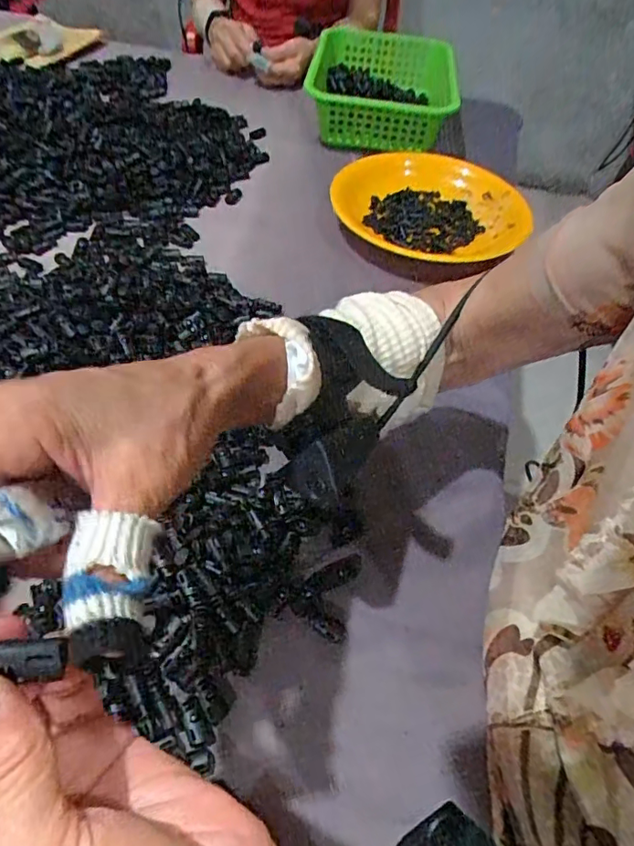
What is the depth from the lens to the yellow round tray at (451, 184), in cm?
67.4
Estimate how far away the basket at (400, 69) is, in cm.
86.0
